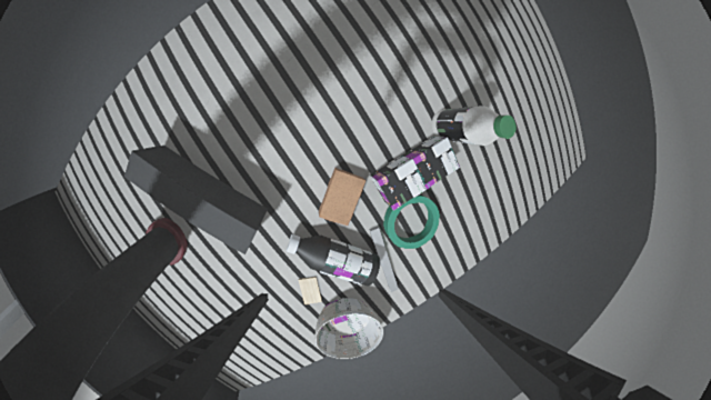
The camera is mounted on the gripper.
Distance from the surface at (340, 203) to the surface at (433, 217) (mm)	171
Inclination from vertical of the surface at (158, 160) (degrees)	0
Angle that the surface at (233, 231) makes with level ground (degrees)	0
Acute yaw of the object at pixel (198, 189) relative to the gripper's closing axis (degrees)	33
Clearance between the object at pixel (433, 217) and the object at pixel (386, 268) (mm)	11
